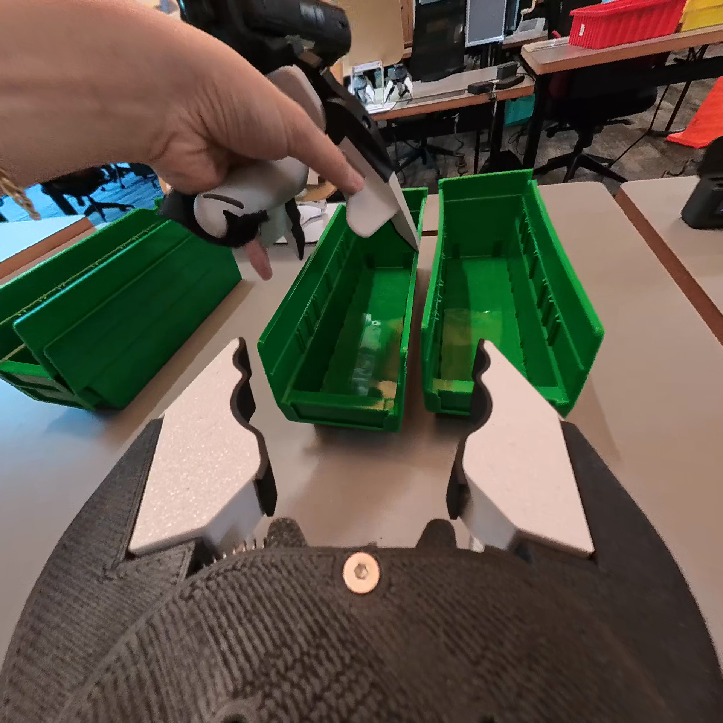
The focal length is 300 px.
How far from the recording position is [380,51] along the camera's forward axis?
1308 mm

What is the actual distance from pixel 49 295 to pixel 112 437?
0.176 meters

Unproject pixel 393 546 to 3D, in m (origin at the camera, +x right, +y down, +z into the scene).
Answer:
(0.022, 0.126, 0.207)

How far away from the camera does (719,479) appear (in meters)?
0.203

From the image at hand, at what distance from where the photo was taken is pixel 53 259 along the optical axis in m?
0.338

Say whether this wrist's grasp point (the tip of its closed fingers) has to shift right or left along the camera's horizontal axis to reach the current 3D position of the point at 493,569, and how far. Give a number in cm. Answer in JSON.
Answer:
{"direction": "right", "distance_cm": 2.2}

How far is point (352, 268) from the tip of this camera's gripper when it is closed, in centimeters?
27.0

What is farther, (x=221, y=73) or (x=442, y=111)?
(x=442, y=111)

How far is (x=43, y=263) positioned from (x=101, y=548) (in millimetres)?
429

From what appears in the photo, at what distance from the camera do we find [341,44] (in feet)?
0.730

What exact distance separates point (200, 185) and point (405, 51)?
3482mm

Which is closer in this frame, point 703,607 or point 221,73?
point 221,73

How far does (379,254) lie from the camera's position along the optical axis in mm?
431

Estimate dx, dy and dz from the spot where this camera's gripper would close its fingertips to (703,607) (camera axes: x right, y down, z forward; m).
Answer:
(0.185, 0.148, 0.012)

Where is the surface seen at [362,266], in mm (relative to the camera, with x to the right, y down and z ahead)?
(1, -139, 442)

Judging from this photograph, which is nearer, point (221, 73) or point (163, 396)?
point (221, 73)

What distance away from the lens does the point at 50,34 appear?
0.369ft

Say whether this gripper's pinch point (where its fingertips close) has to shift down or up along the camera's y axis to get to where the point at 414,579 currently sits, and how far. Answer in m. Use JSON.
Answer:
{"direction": "down", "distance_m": 0.050}

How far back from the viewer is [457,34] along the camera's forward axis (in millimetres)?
2366

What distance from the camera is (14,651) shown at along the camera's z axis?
0.145ft

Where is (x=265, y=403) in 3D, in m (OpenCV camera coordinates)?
(-0.099, 0.044, 0.312)

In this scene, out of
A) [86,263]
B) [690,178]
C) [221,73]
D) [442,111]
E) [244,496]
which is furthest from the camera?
[442,111]

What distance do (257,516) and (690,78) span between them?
6.540 ft

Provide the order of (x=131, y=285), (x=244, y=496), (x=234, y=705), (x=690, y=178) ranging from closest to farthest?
(x=234, y=705) → (x=244, y=496) → (x=131, y=285) → (x=690, y=178)

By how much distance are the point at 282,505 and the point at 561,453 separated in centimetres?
21.8

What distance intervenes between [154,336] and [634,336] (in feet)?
1.689

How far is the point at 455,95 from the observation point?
4.446ft
